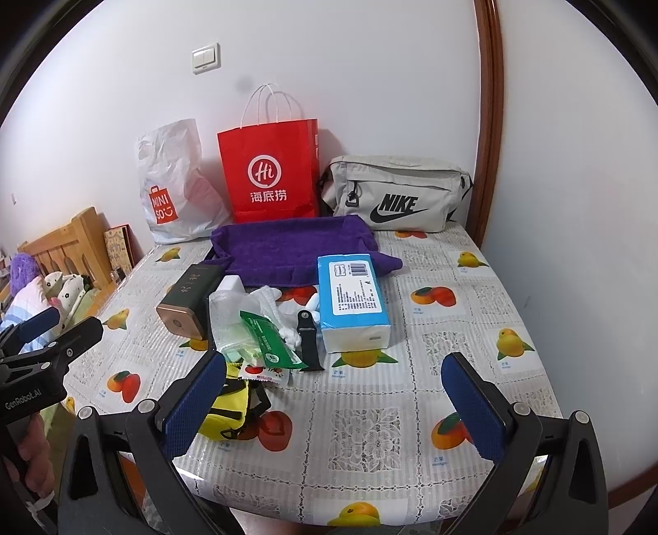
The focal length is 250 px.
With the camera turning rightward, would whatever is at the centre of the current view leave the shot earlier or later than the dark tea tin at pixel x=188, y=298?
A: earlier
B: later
B
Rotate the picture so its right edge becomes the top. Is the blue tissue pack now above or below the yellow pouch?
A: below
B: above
B
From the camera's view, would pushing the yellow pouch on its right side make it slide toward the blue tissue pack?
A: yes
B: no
B
